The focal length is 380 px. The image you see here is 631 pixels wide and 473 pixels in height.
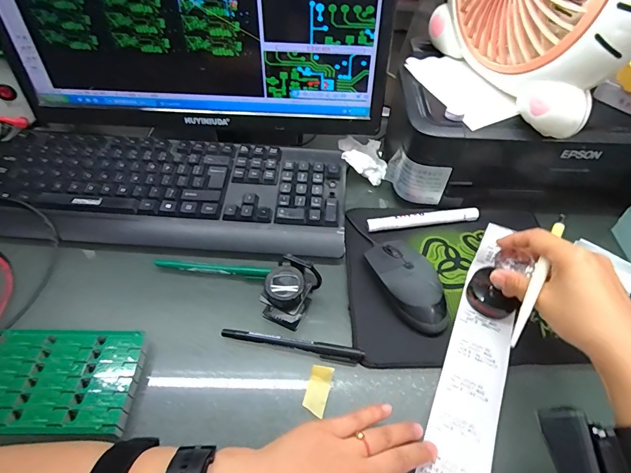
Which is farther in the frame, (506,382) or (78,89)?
(78,89)

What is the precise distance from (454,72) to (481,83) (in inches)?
1.49

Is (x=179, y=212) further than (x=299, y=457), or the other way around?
(x=179, y=212)

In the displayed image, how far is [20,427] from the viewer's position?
1.031 feet

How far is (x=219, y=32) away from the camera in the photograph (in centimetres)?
43.3

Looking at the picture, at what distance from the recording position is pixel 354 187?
55.0 centimetres

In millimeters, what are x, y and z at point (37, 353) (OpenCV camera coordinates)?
(-247, 104, 350)

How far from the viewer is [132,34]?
0.443 meters

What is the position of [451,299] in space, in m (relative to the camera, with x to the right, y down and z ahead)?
(0.150, 0.069, 0.417)

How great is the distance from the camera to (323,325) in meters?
0.396

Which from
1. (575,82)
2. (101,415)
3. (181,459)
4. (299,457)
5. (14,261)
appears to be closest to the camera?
(181,459)

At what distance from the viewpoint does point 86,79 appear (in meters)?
0.493

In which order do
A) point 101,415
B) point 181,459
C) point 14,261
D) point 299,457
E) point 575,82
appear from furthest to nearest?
point 14,261, point 575,82, point 101,415, point 299,457, point 181,459

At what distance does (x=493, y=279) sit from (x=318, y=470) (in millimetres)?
229

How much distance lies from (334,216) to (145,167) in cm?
24.8

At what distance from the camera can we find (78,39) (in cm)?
45.7

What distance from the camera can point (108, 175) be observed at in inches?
19.13

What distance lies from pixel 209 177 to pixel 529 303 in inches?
14.94

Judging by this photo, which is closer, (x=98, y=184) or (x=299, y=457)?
(x=299, y=457)

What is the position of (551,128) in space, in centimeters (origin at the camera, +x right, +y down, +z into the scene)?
(23.7, -10.8, 37.7)

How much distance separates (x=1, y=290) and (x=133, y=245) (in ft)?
0.417

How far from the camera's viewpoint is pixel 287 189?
0.476m

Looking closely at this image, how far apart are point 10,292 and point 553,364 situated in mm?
548
